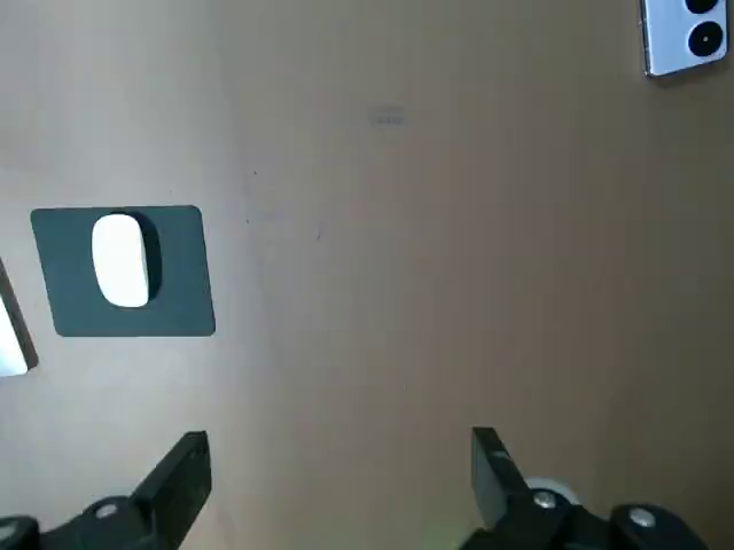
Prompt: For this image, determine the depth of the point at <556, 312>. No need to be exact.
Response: It's about 54 cm away.

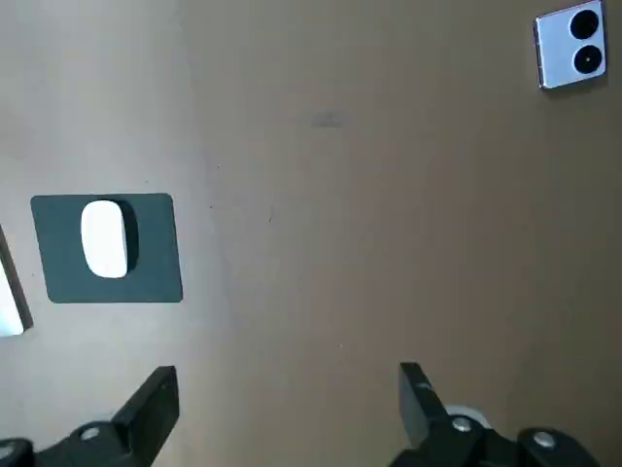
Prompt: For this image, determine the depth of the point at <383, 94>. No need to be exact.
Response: It's about 49 cm away.

